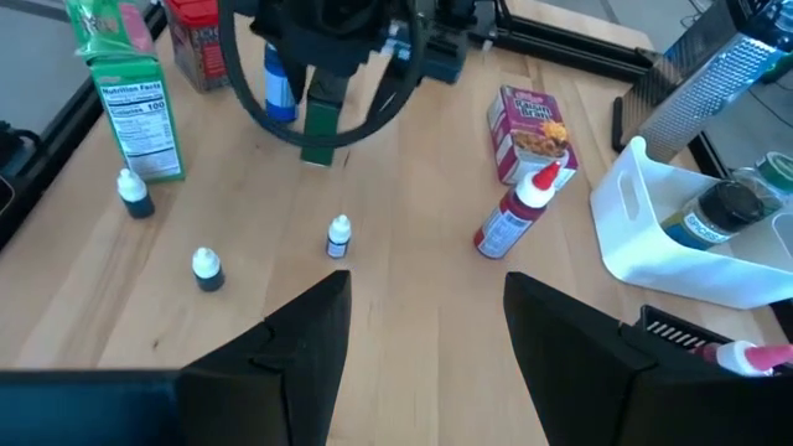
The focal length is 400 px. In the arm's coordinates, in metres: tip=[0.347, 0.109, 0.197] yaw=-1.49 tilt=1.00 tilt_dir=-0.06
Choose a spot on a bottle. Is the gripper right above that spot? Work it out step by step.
Bottle: at (518, 211)
Where the gripper would land: (347, 423)
Offset right in the image ≈ 0.123 m
Offset up in the image ≈ 0.151 m
Image right, in the arm's axes = (cos(yaw), sin(yaw)) = (cos(-1.49), sin(-1.49)) = (0.081, -0.997)
Image up, in the arm's axes = (-sin(yaw), cos(yaw)) = (0.997, 0.081)
Move = offset right · image right + offset up · image up = 0.123 · (0.081, -0.997) + 0.151 · (0.997, 0.081) = (0.161, -0.110) m
New position = tip + move = (0.347, 0.109) + (0.161, -0.110) = (0.508, -0.001) m
Length of the move = √(0.161² + (-0.110)²) = 0.195 m
Lined up (within 0.02 m)? 0.195 ≥ 0.02, so no
